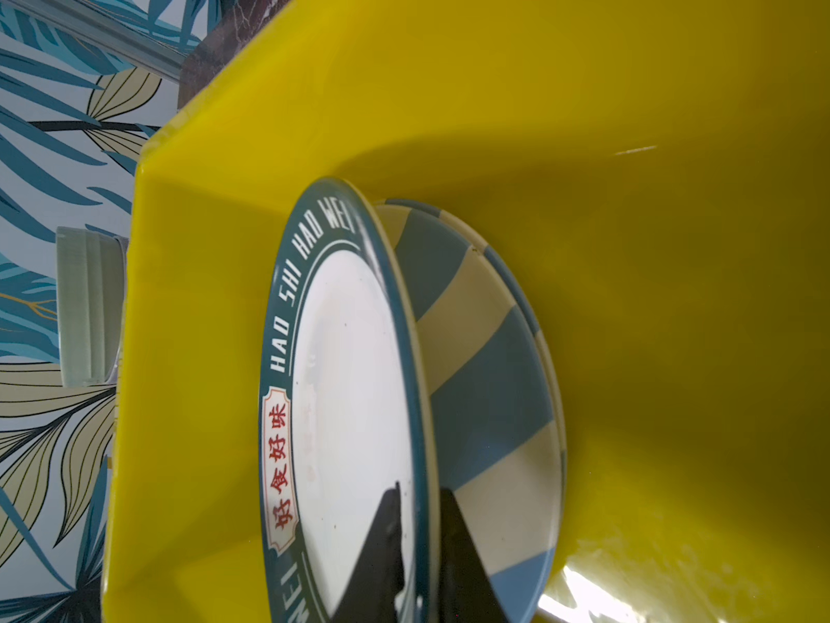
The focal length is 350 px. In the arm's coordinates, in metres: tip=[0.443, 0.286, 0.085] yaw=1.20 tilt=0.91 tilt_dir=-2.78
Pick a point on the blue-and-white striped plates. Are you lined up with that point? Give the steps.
Blue-and-white striped plates: at (485, 388)
Spot straight below the gripper: (492, 465)
Offset right in the image: about -0.001 m
Offset up in the image: about 0.027 m
Image right, in the arm's axes = (cos(yaw), sin(yaw)) = (cos(1.20), sin(1.20)) = (0.362, 0.932)
Image up, in the arm's axes = (-sin(yaw), cos(yaw)) = (-0.932, 0.362)
Move = offset right * image right + offset up * image up = -0.001 * (0.362, 0.932) + 0.027 * (-0.932, 0.362) = (-0.026, 0.009) m
New position = tip + move = (0.443, 0.286) + (-0.026, 0.009) = (0.417, 0.295) m
Distance to move = sqrt((-0.026)^2 + 0.009^2) = 0.028 m
Lined up (within 0.02 m)? 0.028 >= 0.02, so no
